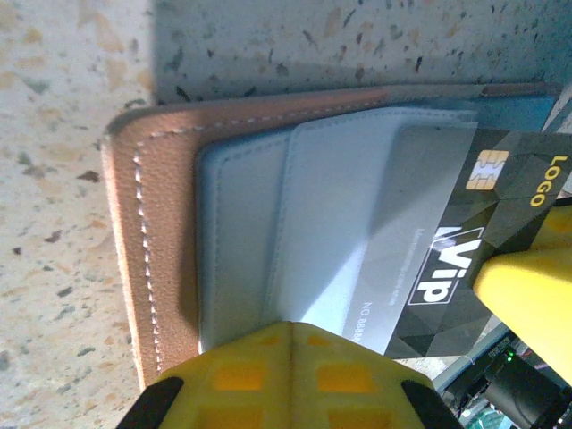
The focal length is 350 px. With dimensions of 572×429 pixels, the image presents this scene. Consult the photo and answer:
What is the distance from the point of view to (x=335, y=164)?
75 millimetres

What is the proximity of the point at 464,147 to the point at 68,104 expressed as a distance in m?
0.085

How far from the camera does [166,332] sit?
7.1 centimetres

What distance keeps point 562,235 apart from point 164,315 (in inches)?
4.78

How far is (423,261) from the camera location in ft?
0.344

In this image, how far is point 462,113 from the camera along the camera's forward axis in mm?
90

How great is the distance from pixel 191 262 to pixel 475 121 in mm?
81

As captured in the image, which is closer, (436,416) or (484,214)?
(436,416)

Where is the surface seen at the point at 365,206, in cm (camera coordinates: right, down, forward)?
(2.1, -0.2, 9.0)

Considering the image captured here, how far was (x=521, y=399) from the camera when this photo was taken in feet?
1.206

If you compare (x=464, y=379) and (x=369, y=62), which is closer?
(x=369, y=62)

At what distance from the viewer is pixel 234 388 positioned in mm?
63

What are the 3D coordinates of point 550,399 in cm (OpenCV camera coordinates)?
(27.6, 19.3, 35.9)

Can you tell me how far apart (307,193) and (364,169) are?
17 mm

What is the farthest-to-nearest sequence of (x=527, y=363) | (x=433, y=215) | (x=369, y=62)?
(x=527, y=363) > (x=433, y=215) > (x=369, y=62)

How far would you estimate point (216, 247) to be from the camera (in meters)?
0.064

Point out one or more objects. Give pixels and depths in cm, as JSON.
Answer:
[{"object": "card holder", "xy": [164, 223], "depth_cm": 5.9}]

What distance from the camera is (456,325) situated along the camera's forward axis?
0.124 metres
